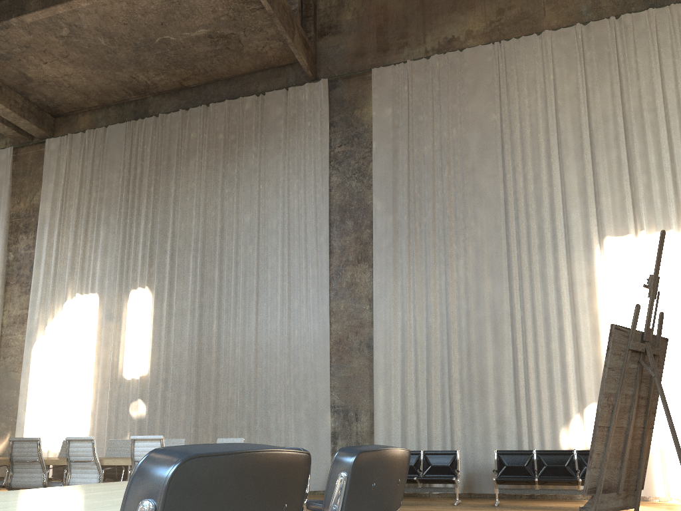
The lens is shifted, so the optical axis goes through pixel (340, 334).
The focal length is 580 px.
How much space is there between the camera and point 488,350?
1046 centimetres

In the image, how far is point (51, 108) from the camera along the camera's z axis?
14824 millimetres

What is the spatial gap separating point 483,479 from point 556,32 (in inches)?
334

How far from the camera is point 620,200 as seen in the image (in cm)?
1020

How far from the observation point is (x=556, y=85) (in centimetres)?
1091

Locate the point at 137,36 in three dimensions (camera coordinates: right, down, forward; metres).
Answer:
(-4.25, -6.24, 12.23)

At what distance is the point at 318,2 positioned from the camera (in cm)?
1321

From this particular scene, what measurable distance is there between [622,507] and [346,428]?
26.1 feet

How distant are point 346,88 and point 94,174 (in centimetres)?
648

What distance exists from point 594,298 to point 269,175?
23.1 ft

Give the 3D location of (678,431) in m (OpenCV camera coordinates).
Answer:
(5.37, 1.54, 9.30)

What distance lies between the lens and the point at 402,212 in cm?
1147

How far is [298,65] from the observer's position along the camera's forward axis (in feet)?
42.9

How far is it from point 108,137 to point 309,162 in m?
5.52

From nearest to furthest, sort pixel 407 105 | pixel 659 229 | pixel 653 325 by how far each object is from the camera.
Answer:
pixel 653 325, pixel 659 229, pixel 407 105

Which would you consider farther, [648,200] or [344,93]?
[344,93]

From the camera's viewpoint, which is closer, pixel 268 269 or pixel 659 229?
pixel 659 229

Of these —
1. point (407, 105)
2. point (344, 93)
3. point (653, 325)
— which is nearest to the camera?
point (653, 325)

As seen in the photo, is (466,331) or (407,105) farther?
(407,105)

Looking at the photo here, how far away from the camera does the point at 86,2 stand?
10.6 m

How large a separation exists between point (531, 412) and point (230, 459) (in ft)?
31.7

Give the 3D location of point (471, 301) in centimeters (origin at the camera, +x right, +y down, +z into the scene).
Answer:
(240, -60, 1072)

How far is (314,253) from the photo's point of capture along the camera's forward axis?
1191 centimetres
